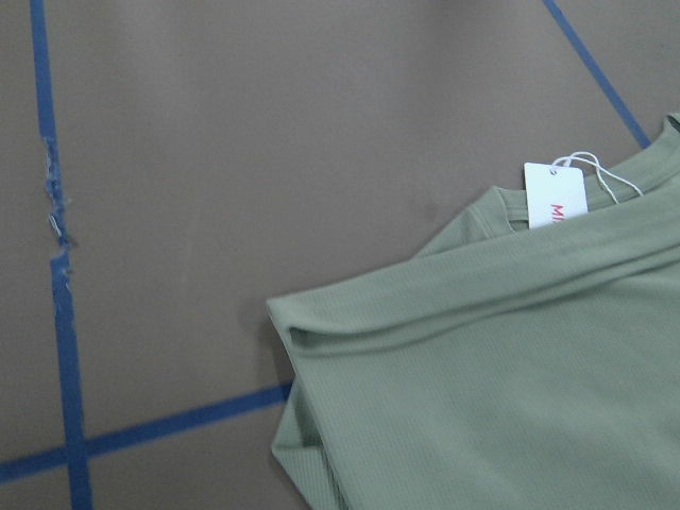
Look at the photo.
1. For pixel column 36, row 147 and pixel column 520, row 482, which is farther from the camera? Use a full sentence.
Ranking pixel column 36, row 147 and pixel column 520, row 482 by depth, the farther comes out as pixel column 36, row 147.
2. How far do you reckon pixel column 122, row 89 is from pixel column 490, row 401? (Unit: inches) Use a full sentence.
The distance separating pixel column 122, row 89 and pixel column 490, row 401 is roughly 12.1 inches.
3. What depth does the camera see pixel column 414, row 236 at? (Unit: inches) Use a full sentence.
The distance between the lens and pixel column 414, row 236 is 12.0 inches.
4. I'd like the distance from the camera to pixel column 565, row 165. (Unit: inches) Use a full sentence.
Seen from the camera, pixel column 565, row 165 lies at a depth of 13.3 inches.
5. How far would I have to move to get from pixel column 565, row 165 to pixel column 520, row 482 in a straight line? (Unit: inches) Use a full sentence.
The segment joining pixel column 565, row 165 and pixel column 520, row 482 has a length of 8.2 inches.
